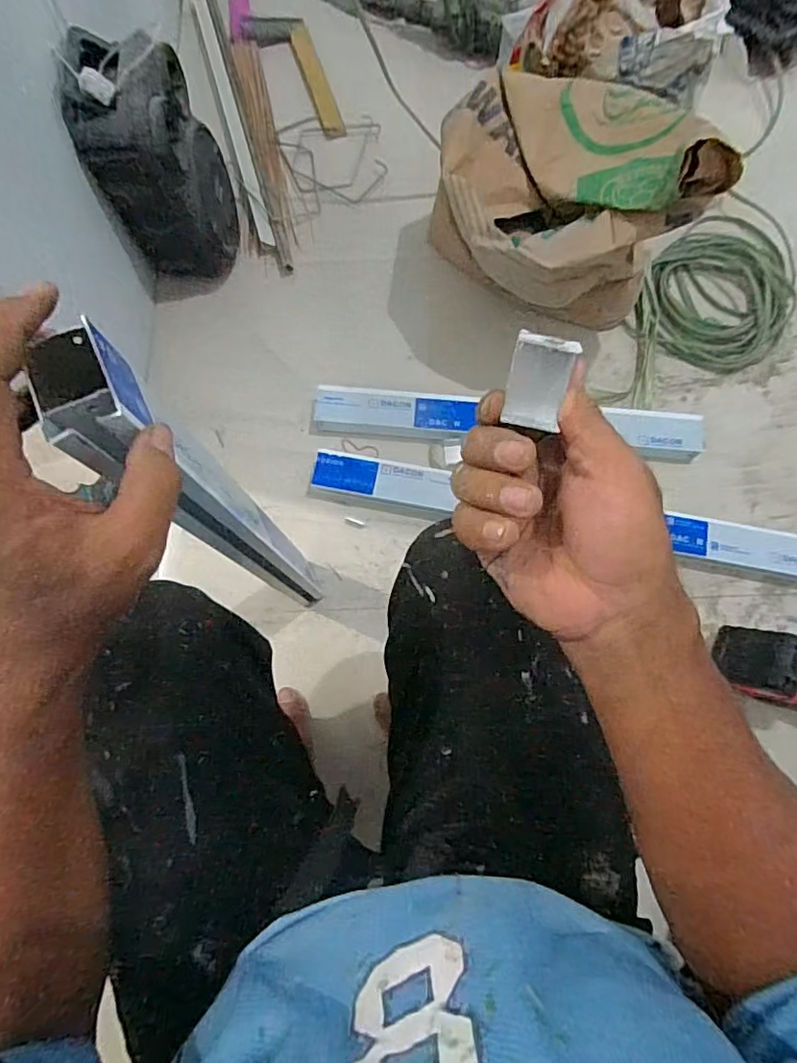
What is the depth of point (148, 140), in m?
0.76
